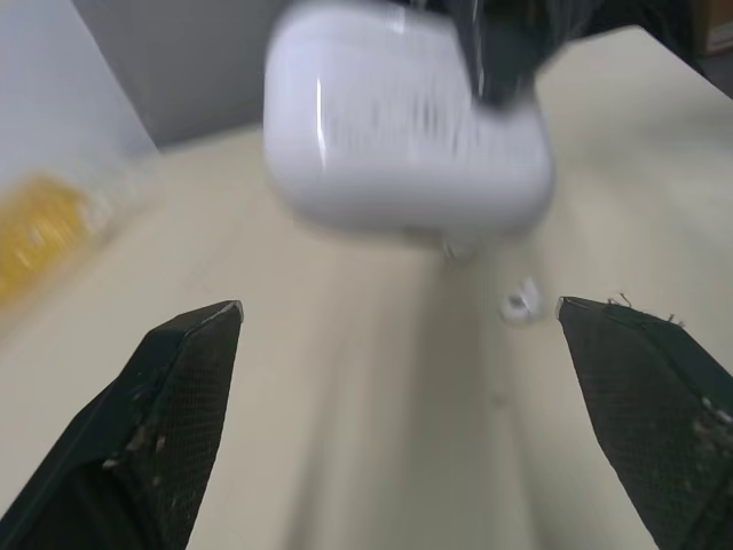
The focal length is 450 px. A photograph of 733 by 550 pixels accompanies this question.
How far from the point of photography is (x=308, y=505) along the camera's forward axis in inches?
6.82

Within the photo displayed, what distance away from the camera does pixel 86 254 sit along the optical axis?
0.458 meters

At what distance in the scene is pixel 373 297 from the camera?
0.260 metres

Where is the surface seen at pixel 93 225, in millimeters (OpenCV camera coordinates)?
(-287, -53, 465)

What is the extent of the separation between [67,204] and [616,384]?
0.531m

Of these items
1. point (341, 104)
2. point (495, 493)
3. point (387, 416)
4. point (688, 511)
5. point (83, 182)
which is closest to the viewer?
point (688, 511)

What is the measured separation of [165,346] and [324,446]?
0.138 meters

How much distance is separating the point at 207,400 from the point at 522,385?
5.62 inches

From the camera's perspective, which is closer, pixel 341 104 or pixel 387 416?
pixel 341 104

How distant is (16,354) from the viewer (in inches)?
13.63

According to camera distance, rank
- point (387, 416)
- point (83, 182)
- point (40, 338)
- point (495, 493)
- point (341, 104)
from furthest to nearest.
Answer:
point (83, 182)
point (40, 338)
point (387, 416)
point (495, 493)
point (341, 104)

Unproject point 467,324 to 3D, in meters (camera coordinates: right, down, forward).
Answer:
(0.049, 0.024, 0.220)

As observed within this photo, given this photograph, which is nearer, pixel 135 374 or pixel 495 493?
pixel 135 374

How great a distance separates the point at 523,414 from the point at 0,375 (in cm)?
36.7

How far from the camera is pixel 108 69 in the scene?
738 mm

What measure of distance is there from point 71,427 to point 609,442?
0.085 m

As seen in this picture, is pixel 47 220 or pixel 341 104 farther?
pixel 47 220

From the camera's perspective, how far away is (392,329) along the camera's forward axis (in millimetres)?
235

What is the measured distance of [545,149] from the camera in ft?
0.362

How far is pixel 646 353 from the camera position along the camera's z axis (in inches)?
2.80

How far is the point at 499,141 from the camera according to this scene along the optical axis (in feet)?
0.352

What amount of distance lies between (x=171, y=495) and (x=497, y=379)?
0.502ft

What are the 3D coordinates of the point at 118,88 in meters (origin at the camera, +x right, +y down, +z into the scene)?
(-0.422, -0.316, 0.752)
